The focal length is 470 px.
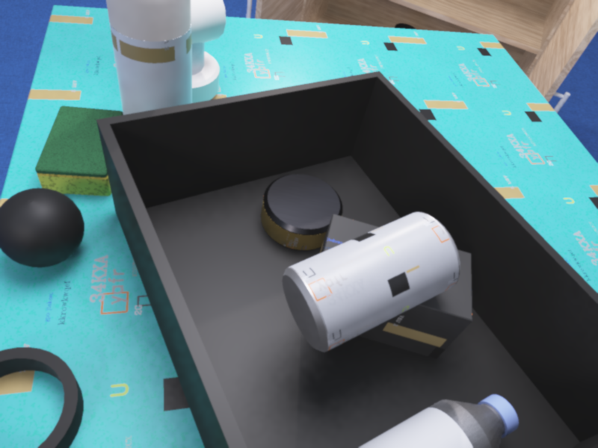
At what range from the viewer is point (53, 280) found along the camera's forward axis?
0.426 m

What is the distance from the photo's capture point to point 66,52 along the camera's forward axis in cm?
64.4

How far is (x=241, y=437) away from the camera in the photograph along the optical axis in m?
0.256

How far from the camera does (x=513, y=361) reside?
0.448 meters

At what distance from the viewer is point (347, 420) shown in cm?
38.7

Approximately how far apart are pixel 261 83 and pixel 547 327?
0.480 meters

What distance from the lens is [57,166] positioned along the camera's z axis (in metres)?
0.466

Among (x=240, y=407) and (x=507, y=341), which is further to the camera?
(x=507, y=341)

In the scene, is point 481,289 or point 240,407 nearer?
point 240,407

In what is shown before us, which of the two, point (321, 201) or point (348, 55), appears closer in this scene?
point (321, 201)

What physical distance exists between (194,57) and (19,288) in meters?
0.335

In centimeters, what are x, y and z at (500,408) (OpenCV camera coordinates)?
(15.8, 14.5, 36.8)

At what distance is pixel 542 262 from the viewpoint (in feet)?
1.284

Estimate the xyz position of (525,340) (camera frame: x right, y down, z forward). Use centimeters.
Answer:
(20.9, 10.8, 43.0)

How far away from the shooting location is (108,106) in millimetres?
588

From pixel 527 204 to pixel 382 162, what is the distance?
0.685ft

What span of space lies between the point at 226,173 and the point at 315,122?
11.3 centimetres
